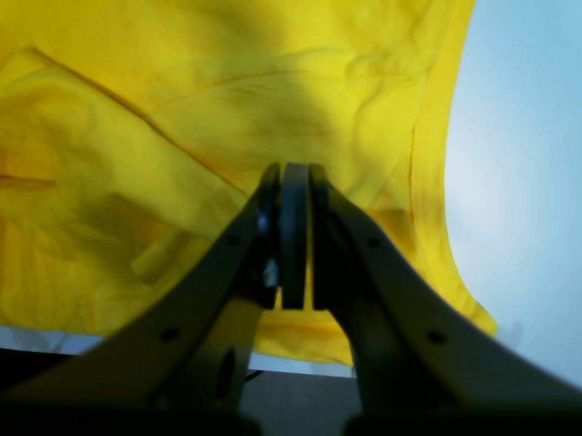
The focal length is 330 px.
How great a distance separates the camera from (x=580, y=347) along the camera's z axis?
17.5cm

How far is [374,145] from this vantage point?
15.9cm

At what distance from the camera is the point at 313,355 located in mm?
191

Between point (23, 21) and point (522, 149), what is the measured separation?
0.853ft

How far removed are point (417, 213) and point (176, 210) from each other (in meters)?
0.128

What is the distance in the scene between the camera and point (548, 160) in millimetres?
152

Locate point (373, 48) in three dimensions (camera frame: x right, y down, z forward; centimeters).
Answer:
(3.7, -7.6, 14.8)

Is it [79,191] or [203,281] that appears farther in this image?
[79,191]

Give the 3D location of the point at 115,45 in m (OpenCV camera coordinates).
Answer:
(-0.088, -0.087, 0.169)

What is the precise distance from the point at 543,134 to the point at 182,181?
178mm

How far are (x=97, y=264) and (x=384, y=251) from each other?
19.4 centimetres

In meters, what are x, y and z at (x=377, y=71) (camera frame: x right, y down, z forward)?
(0.040, -0.067, 0.150)

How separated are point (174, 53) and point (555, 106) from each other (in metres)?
0.180

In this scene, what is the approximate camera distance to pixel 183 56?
6.50 inches

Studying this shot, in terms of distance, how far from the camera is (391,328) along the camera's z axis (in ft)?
0.200

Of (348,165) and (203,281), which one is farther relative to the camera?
(348,165)

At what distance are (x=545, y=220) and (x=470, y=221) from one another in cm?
3.5

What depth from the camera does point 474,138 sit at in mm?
156

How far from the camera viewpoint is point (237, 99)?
166 mm

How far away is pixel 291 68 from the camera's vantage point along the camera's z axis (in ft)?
0.515
